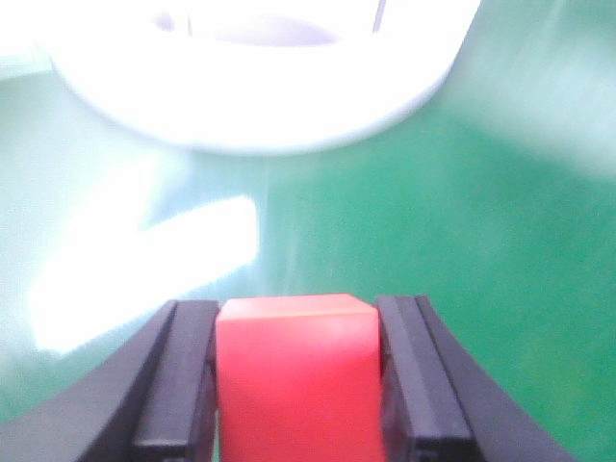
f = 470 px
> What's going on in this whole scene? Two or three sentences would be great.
This is a close-up view over a glossy green surface with a bright patch of reflected light on the left. Two dark gripper fingers at the bottom have a red, blocky object between them. A white object with a curved edge is at the top, partly cut off and out of focus.
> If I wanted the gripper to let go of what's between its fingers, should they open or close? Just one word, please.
Open
> From the camera, how far is pixel column 397, row 164? Answer in millimetres. Tell me briefly.
456 mm, roughly.
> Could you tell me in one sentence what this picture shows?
A red, block-like object sits between two dark gripper fingers above a shiny green surface, with a blurry white rounded object beyond it.
